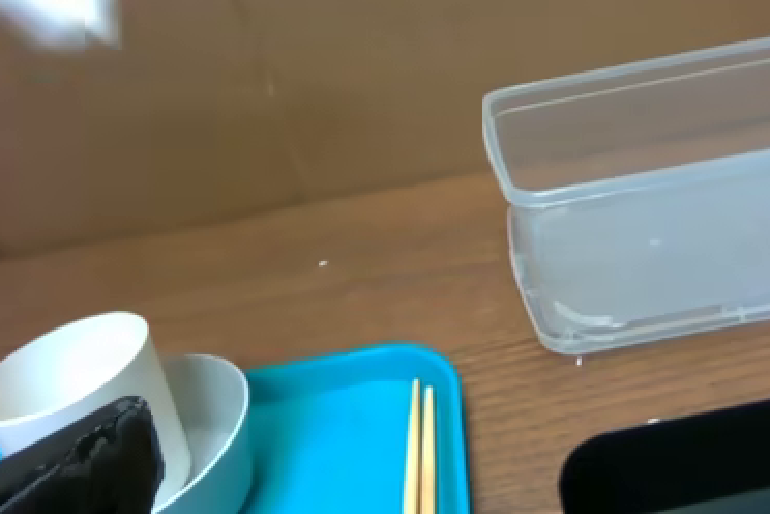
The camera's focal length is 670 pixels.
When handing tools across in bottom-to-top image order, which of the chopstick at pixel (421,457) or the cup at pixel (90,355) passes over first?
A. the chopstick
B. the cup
A
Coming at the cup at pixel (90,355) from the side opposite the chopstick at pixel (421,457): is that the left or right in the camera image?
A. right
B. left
B
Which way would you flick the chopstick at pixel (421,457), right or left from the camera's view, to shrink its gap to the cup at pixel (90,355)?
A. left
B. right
A
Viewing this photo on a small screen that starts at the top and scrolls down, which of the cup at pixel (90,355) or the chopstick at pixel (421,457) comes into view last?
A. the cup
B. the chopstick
B
